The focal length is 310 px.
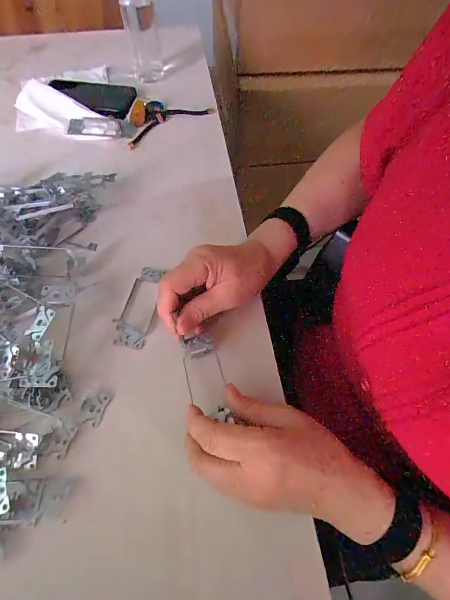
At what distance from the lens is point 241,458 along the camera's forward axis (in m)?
0.231

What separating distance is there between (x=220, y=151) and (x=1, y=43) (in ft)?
1.813

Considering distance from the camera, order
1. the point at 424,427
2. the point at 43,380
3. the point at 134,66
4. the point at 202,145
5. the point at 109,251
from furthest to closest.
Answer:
the point at 134,66 → the point at 202,145 → the point at 109,251 → the point at 43,380 → the point at 424,427

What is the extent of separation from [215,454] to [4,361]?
228mm

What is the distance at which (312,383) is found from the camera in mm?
317

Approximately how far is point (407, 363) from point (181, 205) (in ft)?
1.121

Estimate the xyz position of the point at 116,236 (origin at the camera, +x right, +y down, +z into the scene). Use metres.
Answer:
(-0.145, -0.083, 0.416)

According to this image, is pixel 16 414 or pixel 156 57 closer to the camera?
pixel 16 414

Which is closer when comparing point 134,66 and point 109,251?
point 109,251

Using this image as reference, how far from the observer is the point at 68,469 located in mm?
277

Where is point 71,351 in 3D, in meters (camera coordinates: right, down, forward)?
(-0.166, 0.057, 0.331)

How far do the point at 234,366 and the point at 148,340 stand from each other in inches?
3.86

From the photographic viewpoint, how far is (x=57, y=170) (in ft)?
1.632

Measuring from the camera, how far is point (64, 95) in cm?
51.7

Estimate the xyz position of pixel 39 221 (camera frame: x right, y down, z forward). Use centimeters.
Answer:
(-23.2, -9.7, 39.0)

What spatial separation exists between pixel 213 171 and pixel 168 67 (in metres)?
0.293

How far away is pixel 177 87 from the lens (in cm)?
62.3

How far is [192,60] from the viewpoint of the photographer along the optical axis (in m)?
0.610

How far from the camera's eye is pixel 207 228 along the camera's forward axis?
1.437ft

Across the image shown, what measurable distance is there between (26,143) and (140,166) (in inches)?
7.45

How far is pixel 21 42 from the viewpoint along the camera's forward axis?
63.2cm

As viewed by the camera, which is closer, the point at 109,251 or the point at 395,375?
the point at 395,375

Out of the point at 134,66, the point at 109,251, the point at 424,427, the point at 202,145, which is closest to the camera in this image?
the point at 424,427
